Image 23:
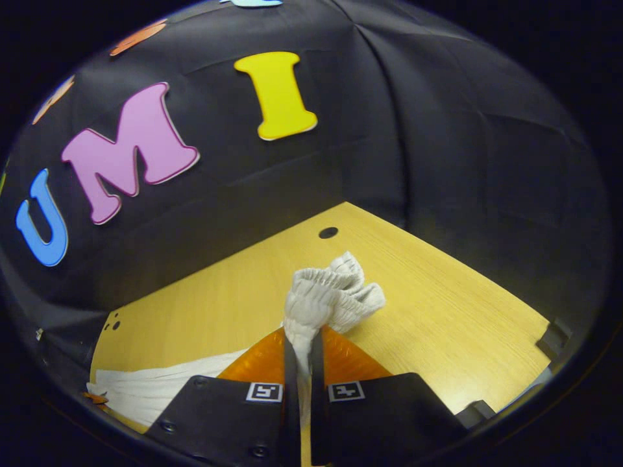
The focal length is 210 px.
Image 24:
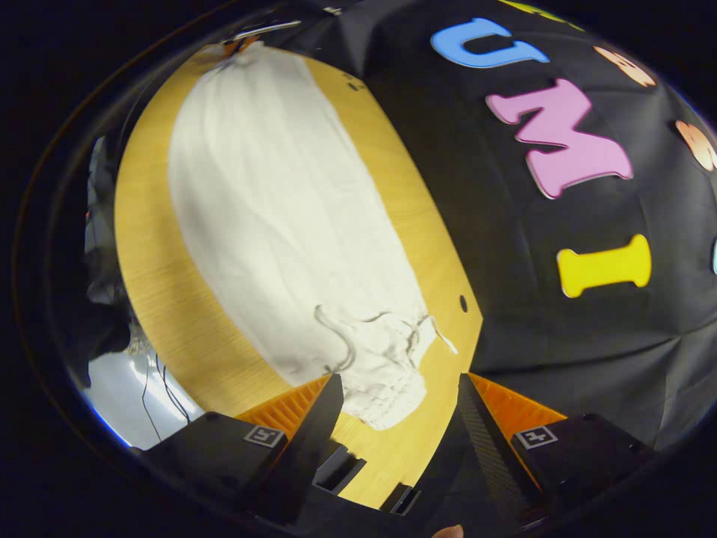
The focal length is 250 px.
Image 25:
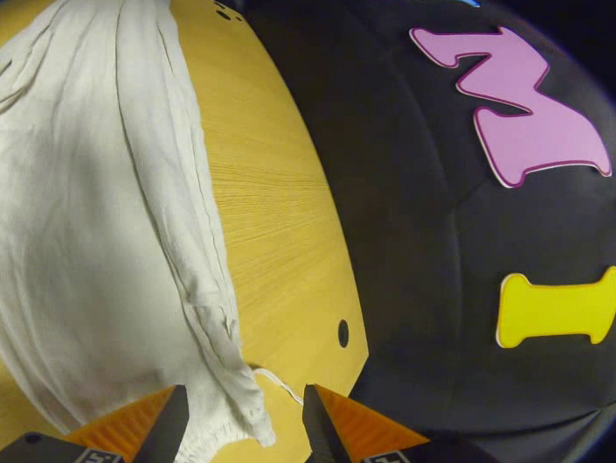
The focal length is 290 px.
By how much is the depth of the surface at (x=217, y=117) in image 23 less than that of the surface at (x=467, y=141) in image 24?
15.1 centimetres
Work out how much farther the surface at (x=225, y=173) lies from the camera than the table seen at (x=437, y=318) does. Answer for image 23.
23.1 centimetres
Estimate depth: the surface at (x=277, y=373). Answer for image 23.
7.8 centimetres
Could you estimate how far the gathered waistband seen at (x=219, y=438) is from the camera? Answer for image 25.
16.0 centimetres
